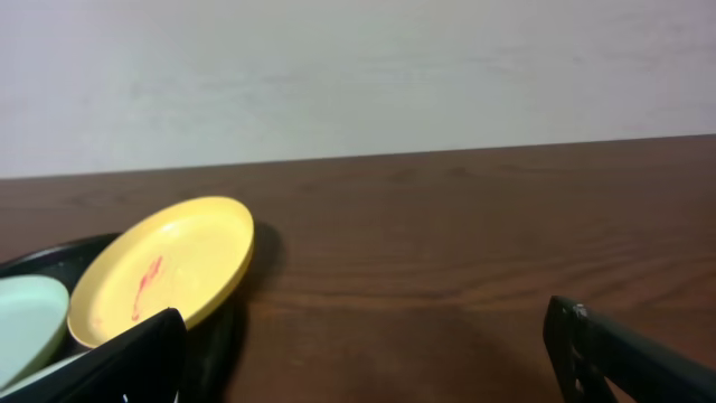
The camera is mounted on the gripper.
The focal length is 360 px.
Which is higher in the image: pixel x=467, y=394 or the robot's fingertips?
In the image, the robot's fingertips appear higher than pixel x=467, y=394.

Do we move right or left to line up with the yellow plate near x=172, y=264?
I'd say left.

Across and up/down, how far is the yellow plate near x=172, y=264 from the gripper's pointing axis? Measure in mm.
It's 189mm left and 143mm down in the gripper's frame.

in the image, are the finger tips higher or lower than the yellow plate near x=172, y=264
The finger tips are lower in the image.

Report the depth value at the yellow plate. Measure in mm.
I'd estimate 371mm.

